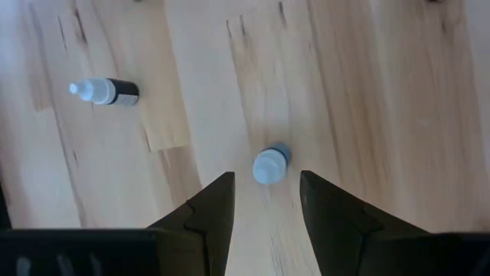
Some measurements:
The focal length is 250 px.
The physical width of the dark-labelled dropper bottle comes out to 1.8 cm.
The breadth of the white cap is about 1.9 cm.
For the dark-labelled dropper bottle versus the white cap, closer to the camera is the white cap.
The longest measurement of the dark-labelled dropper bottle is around 4.7 cm.
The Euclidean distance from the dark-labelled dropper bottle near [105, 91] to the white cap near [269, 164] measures 12.0 cm.
